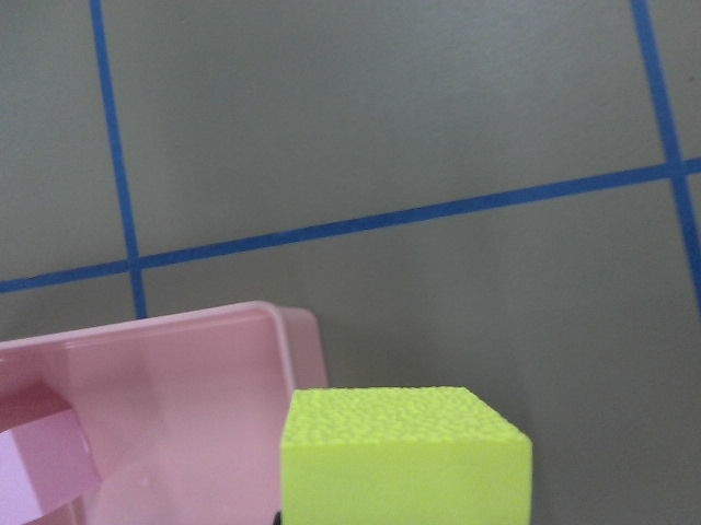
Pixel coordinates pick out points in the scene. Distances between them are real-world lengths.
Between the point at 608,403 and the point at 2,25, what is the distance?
56.1 centimetres

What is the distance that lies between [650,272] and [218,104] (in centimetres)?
32.9

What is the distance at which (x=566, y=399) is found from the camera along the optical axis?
33.6cm

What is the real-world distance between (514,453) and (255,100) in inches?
13.15

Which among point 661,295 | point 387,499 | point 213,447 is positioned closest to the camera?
point 387,499

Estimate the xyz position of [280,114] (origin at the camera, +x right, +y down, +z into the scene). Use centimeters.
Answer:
(-5.2, -11.0, 38.0)

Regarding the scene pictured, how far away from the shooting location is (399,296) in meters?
0.359

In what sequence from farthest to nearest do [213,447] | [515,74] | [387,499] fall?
[213,447] → [515,74] → [387,499]

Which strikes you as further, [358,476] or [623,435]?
[623,435]

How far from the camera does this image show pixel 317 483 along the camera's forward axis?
11.3 centimetres

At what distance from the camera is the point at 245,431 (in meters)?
0.371

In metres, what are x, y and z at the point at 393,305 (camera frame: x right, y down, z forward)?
(0.031, 0.032, 0.359)

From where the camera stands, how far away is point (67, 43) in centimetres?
41.7

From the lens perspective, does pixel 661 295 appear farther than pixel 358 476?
Yes

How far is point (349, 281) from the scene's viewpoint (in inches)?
14.40

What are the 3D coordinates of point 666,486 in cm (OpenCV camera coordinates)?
(20.3, 14.5, 32.3)

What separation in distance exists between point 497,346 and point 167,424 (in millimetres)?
251

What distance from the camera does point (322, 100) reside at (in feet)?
1.228

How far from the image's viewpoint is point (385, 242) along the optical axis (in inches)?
14.25

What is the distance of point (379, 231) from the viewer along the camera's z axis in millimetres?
363

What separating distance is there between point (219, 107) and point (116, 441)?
270 millimetres

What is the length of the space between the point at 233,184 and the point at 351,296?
0.125m

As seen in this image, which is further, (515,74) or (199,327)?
(199,327)
